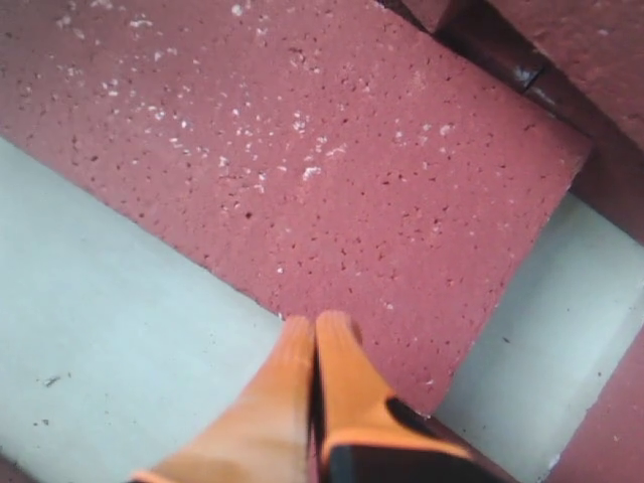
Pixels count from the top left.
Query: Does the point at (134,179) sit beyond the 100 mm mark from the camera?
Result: yes
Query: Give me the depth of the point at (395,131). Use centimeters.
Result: 17.9 cm or so.
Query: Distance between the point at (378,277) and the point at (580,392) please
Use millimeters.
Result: About 119 mm apart.
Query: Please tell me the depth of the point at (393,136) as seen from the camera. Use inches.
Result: It's roughly 7.0 in from the lens.
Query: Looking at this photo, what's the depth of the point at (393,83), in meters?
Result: Around 0.181 m.
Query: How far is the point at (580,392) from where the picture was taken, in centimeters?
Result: 22.0 cm.
